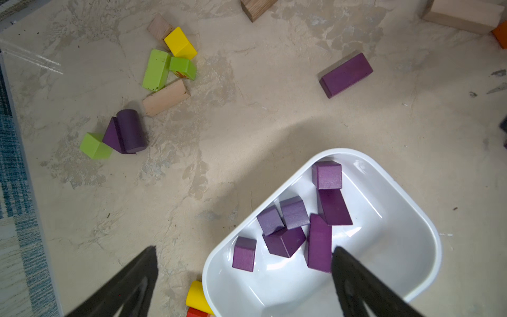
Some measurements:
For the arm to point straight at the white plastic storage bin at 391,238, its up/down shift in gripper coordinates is 10.7 cm down.
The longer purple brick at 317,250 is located 18.0 cm from the end effector's fingertips.
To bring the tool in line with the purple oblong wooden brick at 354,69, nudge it right.
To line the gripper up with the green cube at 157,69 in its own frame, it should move 13.7 cm to the left and 7.2 cm up.
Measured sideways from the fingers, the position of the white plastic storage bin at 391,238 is 19.0 cm to the right.
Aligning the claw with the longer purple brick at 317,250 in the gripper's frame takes 9.6 cm to the right and 12.3 cm down.
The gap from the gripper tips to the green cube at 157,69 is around 28.8 cm.
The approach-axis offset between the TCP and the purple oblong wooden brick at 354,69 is 19.5 cm.
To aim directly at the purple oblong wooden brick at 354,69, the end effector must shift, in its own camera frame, up.
